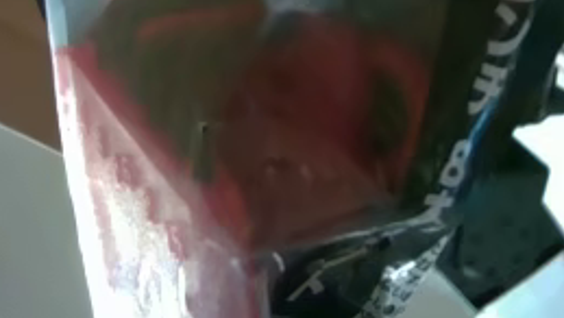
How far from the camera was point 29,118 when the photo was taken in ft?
3.21

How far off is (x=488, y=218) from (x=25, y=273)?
257.1 cm

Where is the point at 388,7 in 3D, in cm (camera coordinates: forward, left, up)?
(7.7, -1.2, 1.7)

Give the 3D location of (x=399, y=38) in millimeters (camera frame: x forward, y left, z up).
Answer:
(77, -13, 13)

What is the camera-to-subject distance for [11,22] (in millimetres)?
950

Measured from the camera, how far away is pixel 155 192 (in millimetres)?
72

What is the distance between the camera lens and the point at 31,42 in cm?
96.1

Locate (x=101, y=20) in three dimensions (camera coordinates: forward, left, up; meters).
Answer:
(0.074, 0.019, 0.015)

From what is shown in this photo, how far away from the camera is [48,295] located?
2.67 meters

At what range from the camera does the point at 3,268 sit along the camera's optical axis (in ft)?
8.49

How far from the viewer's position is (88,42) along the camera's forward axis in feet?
0.24

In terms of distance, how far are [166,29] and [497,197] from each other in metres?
0.26

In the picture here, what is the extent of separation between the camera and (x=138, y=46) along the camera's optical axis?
7.4 cm

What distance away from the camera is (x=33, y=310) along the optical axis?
8.683 feet
